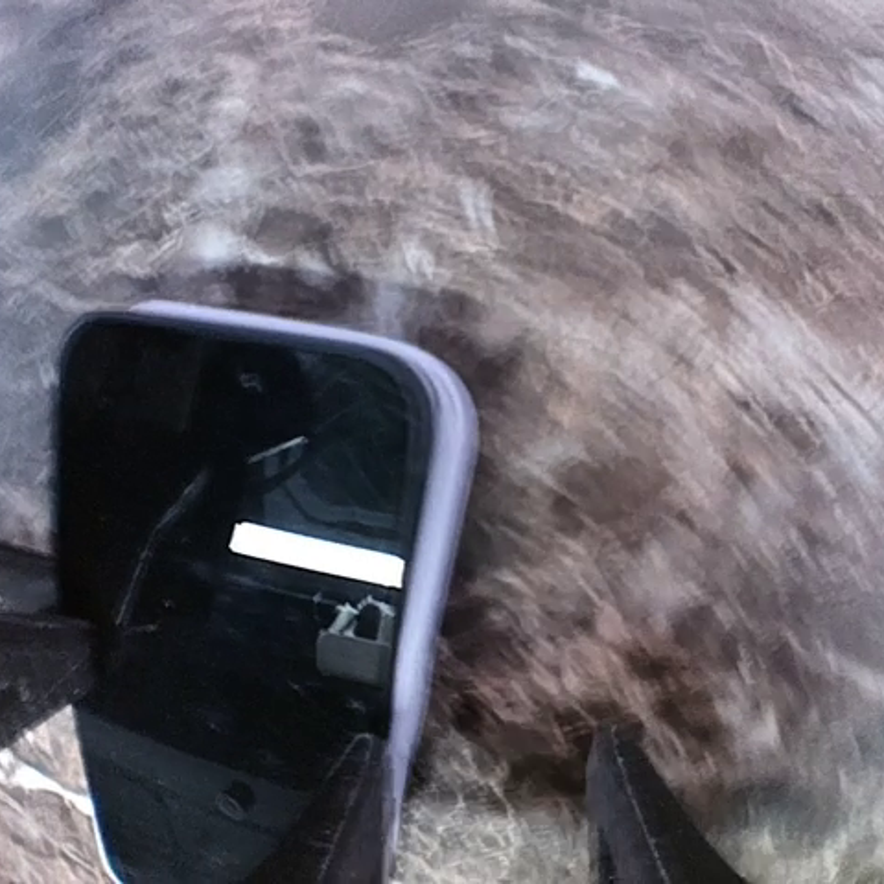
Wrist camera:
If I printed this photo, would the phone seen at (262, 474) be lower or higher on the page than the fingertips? In the photo, the phone seen at (262, 474) appears higher than the fingertips.
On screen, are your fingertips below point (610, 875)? No.
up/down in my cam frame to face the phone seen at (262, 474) The answer is up.
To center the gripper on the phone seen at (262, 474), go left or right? Left, as far as I can tell.
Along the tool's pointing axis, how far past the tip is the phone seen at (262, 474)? Approx. 1.8cm.
